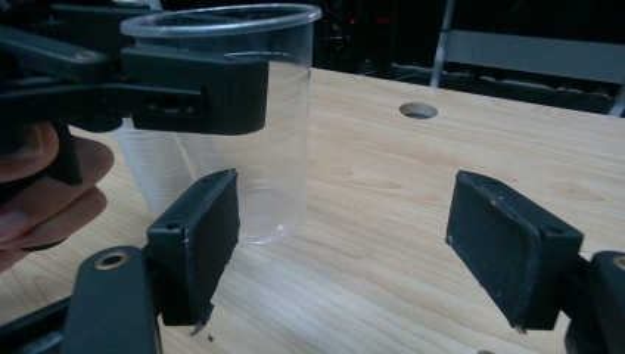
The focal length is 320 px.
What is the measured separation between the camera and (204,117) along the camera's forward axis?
9.4 centimetres

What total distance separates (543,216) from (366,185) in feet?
0.777

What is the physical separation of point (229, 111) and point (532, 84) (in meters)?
2.210

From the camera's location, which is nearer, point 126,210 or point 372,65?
point 126,210

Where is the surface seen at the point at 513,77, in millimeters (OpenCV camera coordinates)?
(1193, -592, 1871)

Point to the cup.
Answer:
(251, 161)

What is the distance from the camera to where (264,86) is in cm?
9.7

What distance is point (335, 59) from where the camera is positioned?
1.899 metres

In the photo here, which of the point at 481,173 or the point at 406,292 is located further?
the point at 481,173

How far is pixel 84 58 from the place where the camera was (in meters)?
0.080

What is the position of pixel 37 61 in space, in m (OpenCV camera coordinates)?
(-0.069, -0.029, 0.080)

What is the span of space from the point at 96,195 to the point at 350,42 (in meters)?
1.970

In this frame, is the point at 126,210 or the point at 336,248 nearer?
the point at 336,248

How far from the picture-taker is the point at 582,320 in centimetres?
6.3

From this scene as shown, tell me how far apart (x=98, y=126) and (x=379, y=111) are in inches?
15.00

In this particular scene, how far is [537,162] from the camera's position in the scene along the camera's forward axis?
326 mm

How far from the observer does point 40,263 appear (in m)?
0.249

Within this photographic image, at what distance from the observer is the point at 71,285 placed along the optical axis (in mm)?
232
